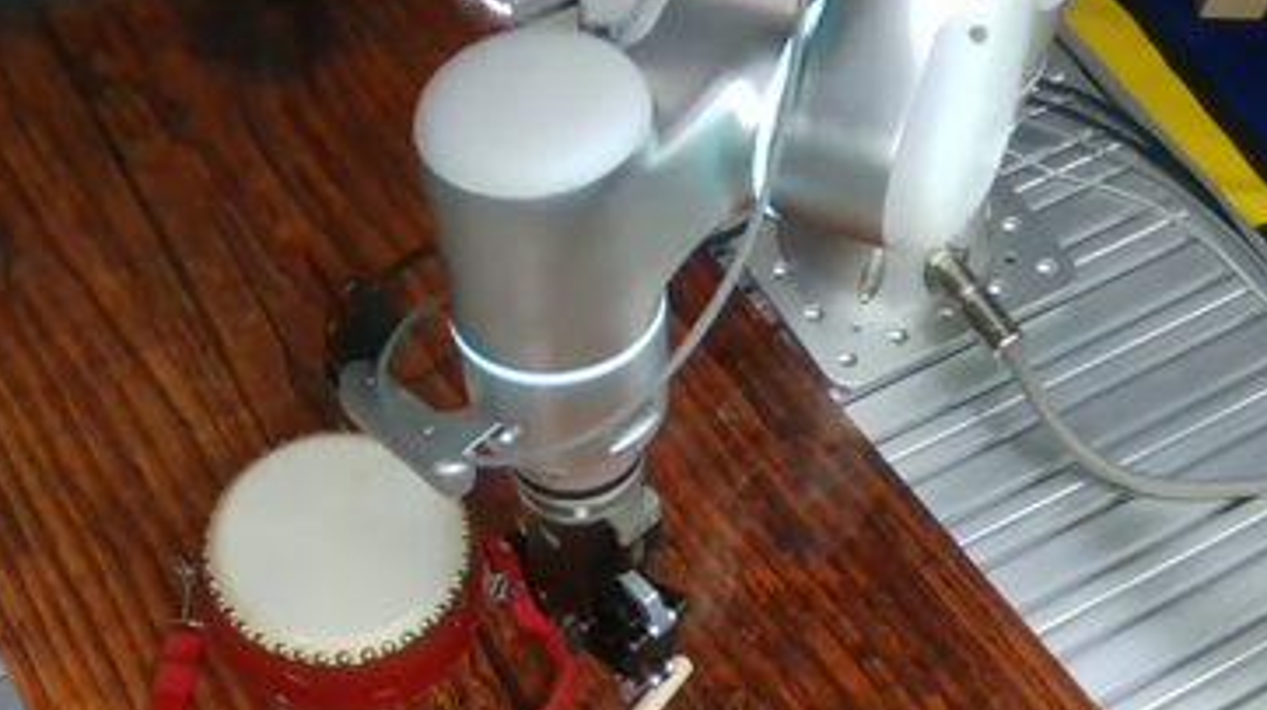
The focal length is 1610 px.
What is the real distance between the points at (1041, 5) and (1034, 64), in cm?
6.3
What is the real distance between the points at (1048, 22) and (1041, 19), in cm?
1.2
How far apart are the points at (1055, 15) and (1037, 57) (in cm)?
3.4
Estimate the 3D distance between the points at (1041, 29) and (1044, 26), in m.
0.003
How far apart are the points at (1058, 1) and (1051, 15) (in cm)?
1.0
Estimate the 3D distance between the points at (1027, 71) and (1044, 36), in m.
0.027
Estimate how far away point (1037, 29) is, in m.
0.991
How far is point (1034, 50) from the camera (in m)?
1.009
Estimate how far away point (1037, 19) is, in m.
0.980
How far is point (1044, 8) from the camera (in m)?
0.974
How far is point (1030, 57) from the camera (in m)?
1.014
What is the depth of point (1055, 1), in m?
0.975
